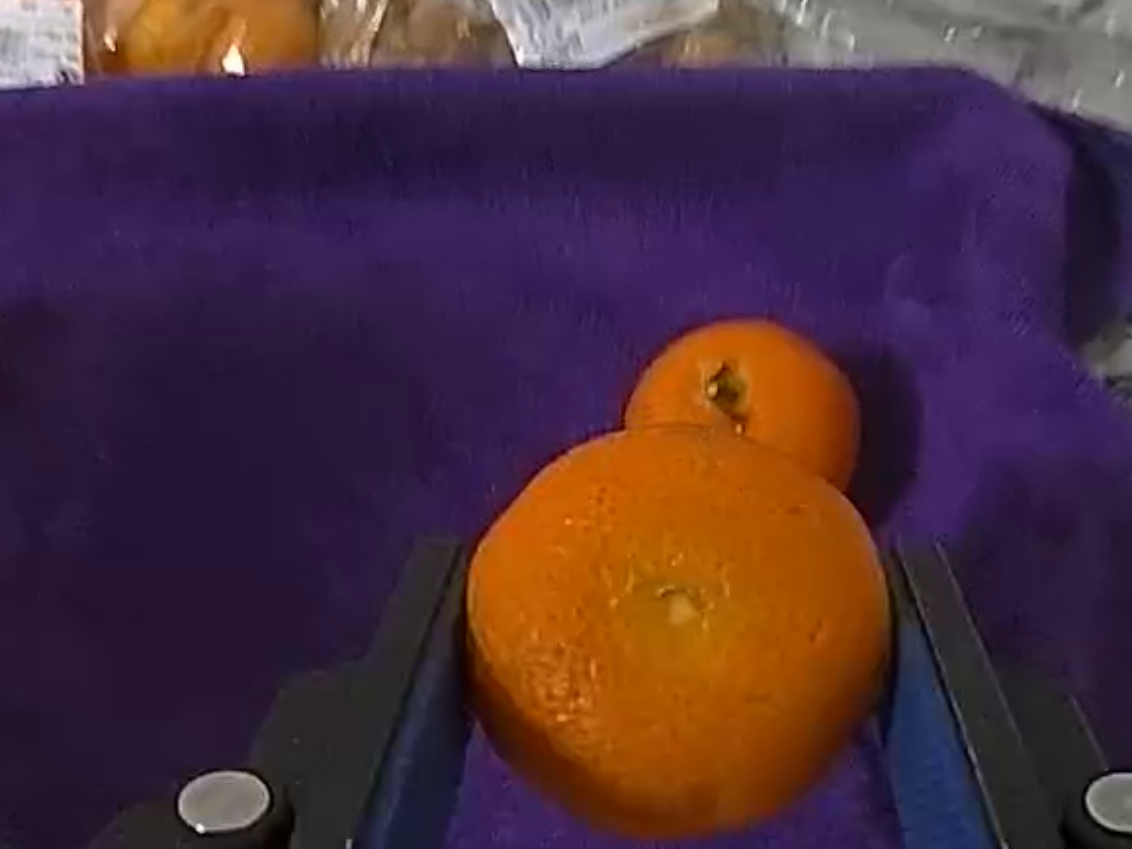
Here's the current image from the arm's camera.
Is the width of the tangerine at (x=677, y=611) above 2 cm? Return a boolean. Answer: True
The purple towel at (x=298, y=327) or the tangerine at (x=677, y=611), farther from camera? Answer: purple towel
